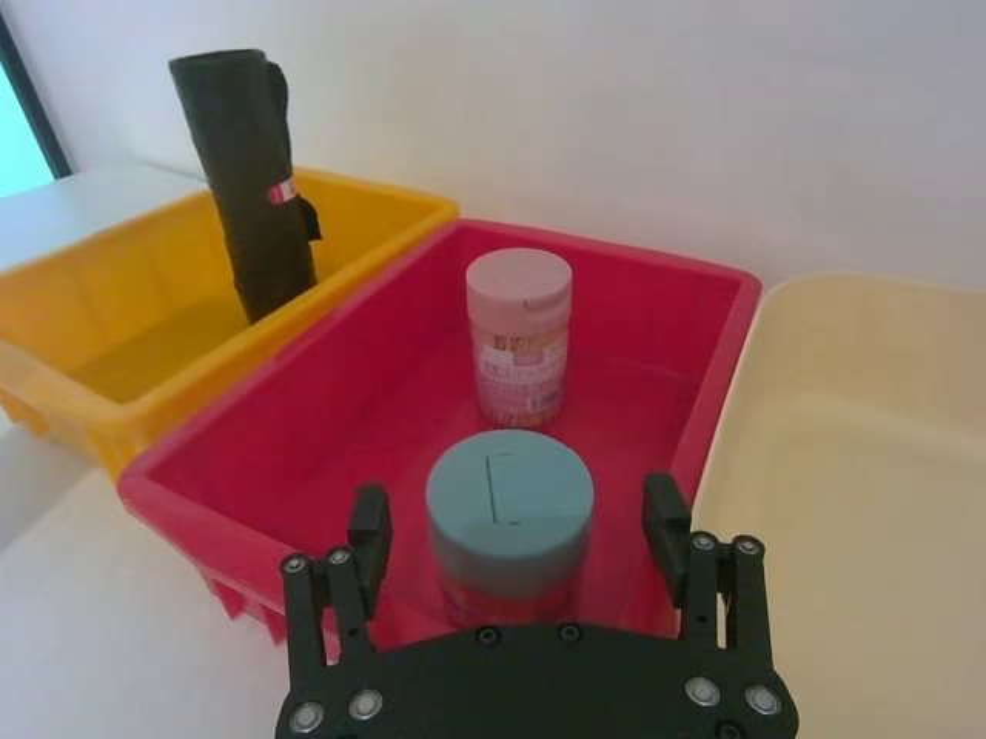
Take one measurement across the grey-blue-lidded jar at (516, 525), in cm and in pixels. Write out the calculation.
Real size ≈ 4.5 cm
Opposite edges: (430, 531), (588, 521)
Size in pixels = √((588 - 430)² + (531 - 521)²) = 158 px
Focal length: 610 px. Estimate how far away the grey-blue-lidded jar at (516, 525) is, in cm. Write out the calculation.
Depth = focal length · real size / size in pixels = 610 · 4.5 / 158 = 17.4 cm
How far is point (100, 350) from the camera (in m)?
0.37
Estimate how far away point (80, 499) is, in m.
0.29
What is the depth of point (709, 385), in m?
0.23
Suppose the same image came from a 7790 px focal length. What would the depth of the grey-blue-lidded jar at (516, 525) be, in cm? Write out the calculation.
Depth = focal length · real size / size in pixels = 7790 · 4.5 / 158 = 221.9 cm
